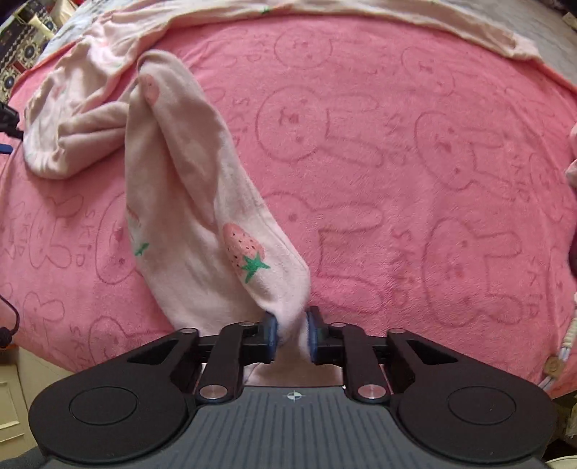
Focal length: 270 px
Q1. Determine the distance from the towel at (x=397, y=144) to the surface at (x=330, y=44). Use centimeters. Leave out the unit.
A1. 14

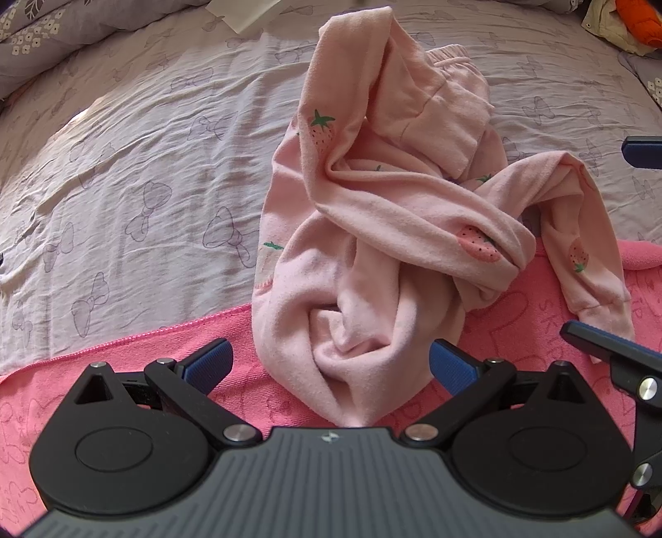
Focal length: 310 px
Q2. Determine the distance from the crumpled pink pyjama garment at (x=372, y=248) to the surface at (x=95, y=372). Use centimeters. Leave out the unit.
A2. 15

